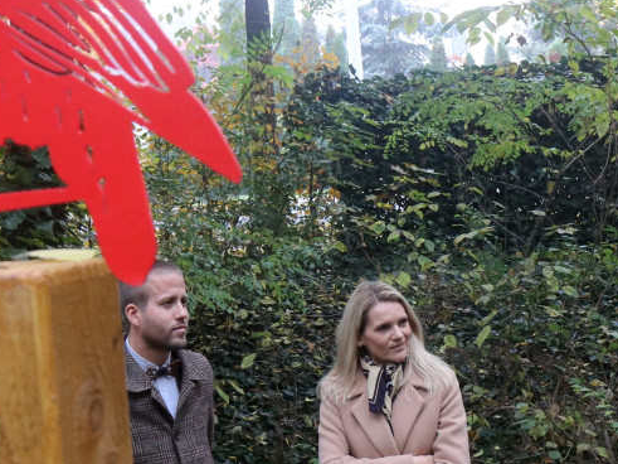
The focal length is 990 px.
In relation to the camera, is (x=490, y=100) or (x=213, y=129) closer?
(x=213, y=129)

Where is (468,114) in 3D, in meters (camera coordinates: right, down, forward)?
(1.09, -0.82, 7.05)

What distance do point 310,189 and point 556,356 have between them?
3.03 m

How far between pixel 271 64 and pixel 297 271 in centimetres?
181

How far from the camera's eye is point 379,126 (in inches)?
420

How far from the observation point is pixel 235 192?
7032 mm

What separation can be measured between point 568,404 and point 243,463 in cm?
225

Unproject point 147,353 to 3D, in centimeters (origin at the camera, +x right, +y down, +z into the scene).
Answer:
(-53, 40, 319)

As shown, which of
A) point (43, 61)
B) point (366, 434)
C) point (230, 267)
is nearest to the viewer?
point (43, 61)

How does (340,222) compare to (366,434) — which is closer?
(366,434)

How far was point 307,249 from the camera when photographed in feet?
22.7

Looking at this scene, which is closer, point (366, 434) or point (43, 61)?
point (43, 61)

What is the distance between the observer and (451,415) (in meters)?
3.55

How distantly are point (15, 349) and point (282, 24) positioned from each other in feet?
22.6

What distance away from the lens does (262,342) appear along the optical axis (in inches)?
287

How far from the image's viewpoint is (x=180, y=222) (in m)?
6.16

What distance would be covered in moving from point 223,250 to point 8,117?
17.5 ft

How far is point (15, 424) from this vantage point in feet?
4.27

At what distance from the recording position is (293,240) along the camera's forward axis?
24.8 feet

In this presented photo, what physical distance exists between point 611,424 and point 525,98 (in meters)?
3.21

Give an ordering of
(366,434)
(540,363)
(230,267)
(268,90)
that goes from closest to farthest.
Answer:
1. (366,434)
2. (540,363)
3. (230,267)
4. (268,90)

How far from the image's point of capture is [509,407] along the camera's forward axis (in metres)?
5.74

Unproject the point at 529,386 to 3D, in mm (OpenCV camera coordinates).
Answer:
(1189, 844, 5677)
